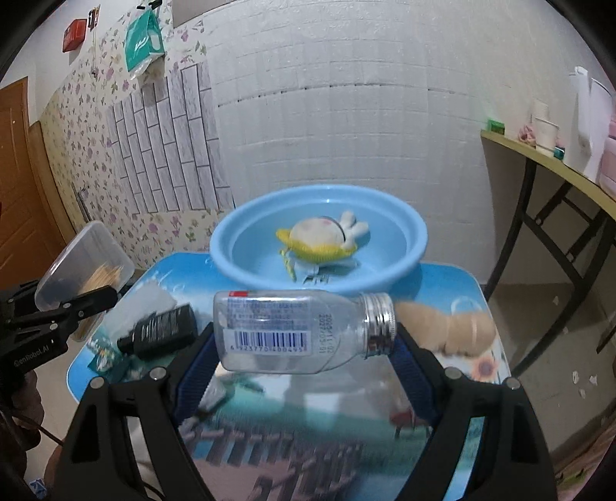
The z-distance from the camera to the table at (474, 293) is 11 inches.
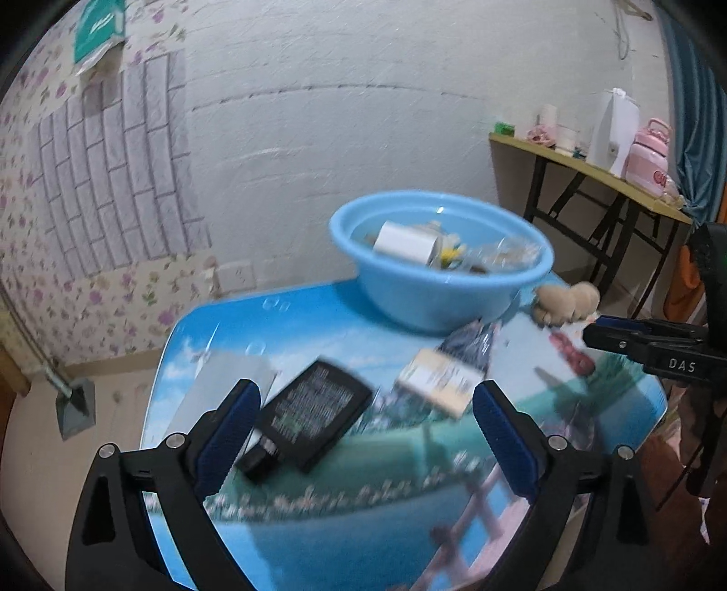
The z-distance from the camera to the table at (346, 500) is 6 inches.
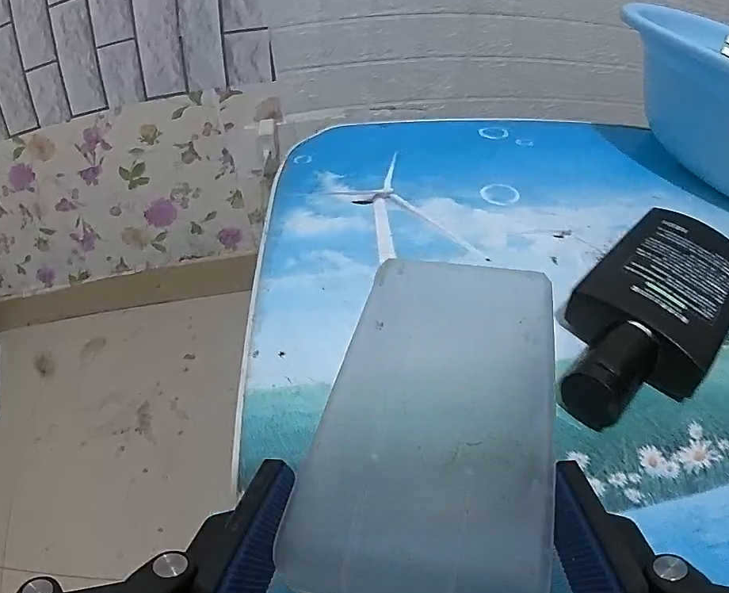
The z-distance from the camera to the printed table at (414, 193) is 10 inches.
